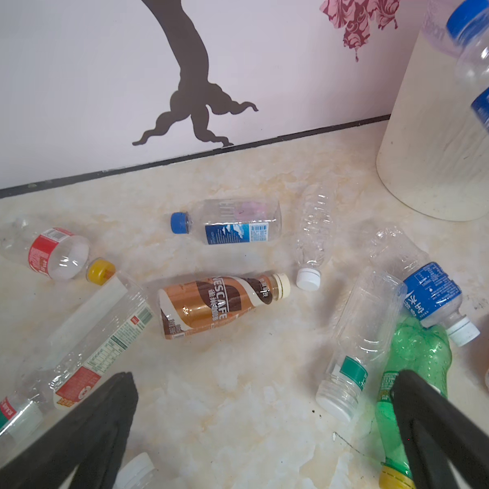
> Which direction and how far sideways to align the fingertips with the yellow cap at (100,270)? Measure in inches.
left by 8.0 in
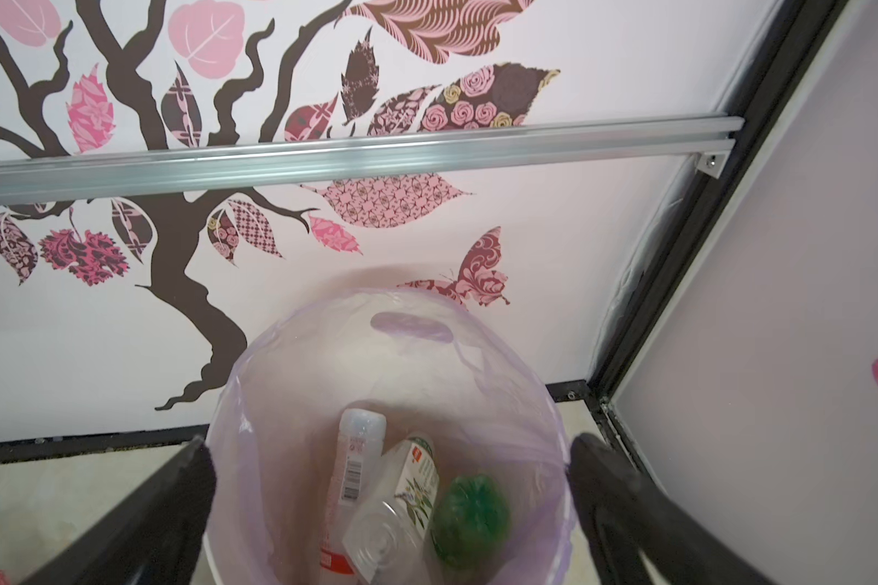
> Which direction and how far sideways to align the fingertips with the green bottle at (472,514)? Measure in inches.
right by 2.9 in
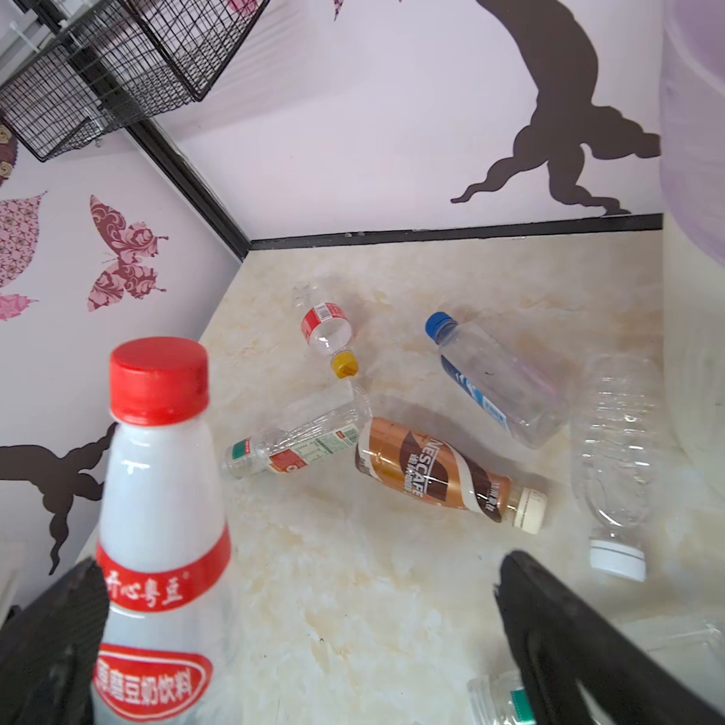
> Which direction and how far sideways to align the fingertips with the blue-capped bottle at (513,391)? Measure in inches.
right by 7.3 in
